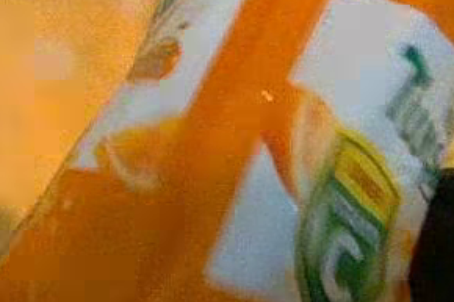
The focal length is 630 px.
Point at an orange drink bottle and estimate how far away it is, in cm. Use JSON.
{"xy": [230, 226], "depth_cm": 7.0}
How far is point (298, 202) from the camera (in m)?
0.071
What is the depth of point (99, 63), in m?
0.128
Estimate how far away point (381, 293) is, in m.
0.077
